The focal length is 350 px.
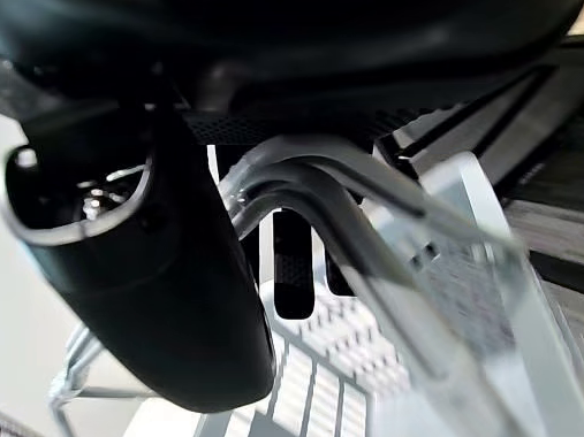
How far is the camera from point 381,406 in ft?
1.224

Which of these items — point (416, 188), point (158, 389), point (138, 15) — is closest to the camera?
point (138, 15)

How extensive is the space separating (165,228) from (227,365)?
37 mm

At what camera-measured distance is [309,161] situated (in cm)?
8.3

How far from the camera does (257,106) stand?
0.063 m

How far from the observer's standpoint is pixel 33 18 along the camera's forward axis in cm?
4.7

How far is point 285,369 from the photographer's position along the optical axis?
348 mm

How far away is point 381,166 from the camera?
87 mm

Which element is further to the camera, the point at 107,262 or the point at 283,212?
the point at 283,212

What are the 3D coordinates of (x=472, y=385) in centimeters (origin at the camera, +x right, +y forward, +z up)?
(4.3, 8.3, -4.0)

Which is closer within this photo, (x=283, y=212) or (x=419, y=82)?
(x=419, y=82)

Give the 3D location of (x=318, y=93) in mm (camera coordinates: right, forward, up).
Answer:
(4, 62, 21)

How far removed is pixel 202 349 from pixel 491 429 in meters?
0.075

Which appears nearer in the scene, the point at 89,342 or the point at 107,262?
the point at 107,262

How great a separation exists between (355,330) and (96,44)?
0.370 metres

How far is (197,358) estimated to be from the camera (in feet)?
0.230

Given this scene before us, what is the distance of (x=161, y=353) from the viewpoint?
0.067 meters

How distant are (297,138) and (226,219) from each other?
0.087ft

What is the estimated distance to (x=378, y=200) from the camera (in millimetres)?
94

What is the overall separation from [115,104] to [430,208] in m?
0.085

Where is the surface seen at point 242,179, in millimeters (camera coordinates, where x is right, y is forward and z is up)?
(-12, 85, 9)

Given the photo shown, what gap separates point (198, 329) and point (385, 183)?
0.188ft

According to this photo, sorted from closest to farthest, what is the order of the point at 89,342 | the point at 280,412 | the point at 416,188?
1. the point at 416,188
2. the point at 89,342
3. the point at 280,412
